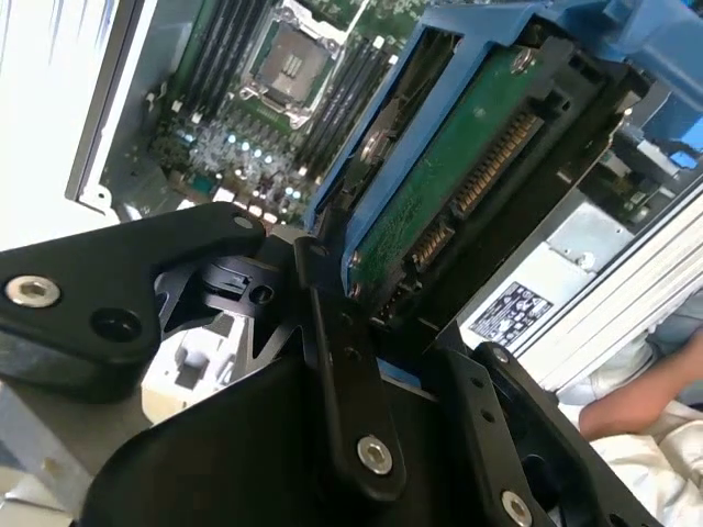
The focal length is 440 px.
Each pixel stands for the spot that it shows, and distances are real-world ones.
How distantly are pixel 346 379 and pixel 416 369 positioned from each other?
0.04m

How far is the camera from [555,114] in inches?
3.36

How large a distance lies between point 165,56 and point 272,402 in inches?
15.88

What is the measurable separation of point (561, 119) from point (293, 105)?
15.37 inches

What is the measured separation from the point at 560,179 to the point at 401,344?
53mm

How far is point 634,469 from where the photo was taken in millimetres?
761

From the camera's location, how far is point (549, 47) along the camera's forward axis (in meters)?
0.09

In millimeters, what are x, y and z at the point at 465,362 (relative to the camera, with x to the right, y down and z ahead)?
(28, 24, 104)

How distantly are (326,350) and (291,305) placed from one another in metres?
0.02

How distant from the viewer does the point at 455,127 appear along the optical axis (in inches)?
4.15

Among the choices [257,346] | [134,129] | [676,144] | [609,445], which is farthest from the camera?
[609,445]

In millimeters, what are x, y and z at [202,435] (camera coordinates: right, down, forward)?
(-22, 26, 64)

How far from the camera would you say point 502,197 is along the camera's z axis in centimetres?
9.3

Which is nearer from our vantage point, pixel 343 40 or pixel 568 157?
pixel 568 157

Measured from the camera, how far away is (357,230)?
0.427 ft

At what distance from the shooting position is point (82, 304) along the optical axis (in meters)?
0.07

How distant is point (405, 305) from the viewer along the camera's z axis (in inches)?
4.23

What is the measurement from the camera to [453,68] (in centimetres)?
11.3

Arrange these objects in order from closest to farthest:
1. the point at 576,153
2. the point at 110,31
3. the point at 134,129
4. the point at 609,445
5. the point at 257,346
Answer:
the point at 576,153, the point at 257,346, the point at 110,31, the point at 134,129, the point at 609,445

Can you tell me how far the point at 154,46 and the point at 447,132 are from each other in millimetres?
322

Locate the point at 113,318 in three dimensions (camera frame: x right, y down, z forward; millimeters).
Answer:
(-37, 9, 68)

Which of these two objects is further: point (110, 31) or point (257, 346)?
point (110, 31)

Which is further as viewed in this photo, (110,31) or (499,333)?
(499,333)
